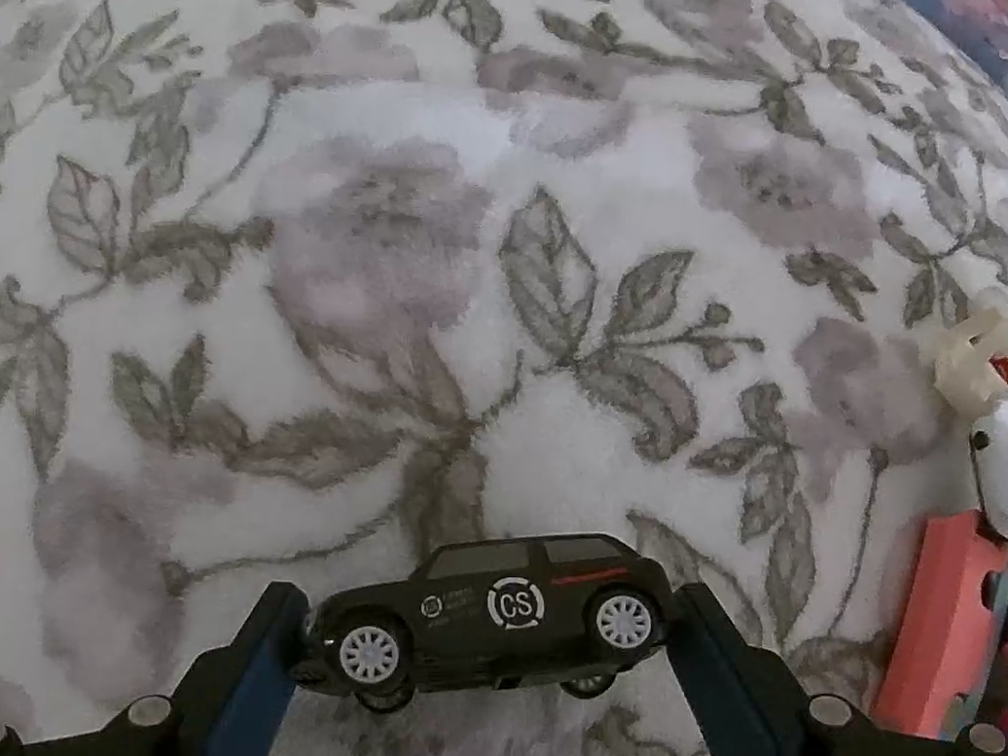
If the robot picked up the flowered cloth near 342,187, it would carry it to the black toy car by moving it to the right in the frame.
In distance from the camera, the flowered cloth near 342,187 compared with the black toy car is farther.
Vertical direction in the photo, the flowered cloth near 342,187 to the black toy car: down.
